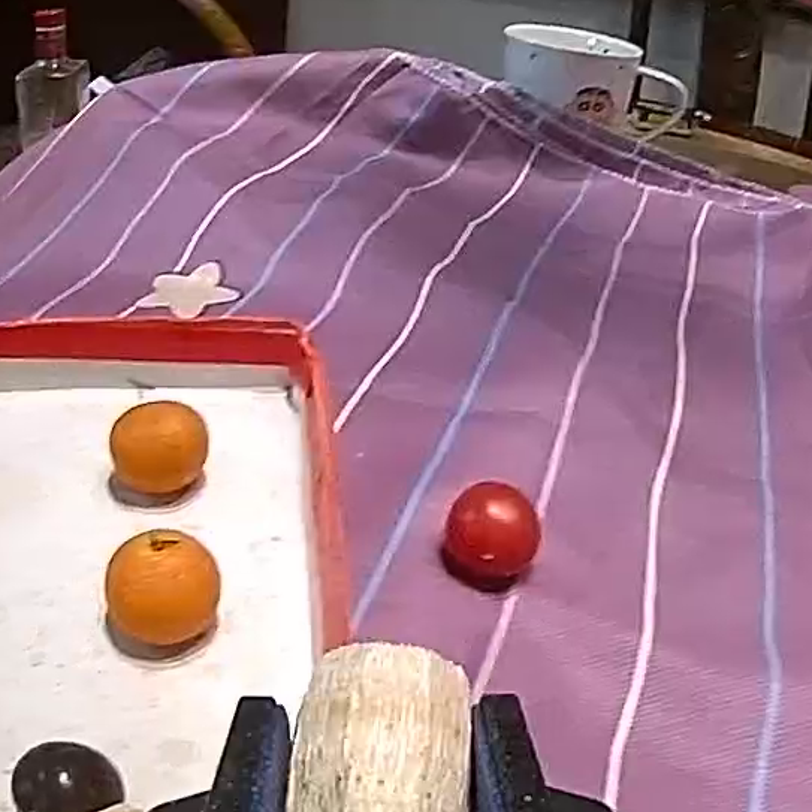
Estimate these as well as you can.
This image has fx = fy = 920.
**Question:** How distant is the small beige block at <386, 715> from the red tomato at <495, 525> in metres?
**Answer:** 0.183 m

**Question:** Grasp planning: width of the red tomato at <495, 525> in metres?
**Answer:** 0.030 m

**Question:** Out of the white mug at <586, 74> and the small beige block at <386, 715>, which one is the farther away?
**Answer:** the white mug

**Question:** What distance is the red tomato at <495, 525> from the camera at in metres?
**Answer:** 0.287 m

